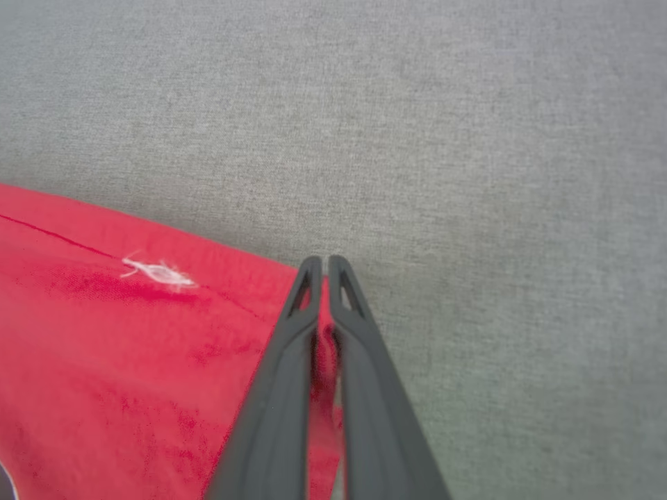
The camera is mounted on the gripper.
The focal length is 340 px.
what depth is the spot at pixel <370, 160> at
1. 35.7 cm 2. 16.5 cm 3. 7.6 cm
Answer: 2
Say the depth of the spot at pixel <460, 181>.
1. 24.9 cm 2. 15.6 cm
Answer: 2
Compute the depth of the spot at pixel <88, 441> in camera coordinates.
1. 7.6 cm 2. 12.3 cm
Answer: 2
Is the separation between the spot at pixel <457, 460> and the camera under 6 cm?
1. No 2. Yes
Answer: 1
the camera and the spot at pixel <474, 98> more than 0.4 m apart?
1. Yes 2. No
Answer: 2
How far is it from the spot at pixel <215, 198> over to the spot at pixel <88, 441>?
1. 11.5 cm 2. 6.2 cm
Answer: 1
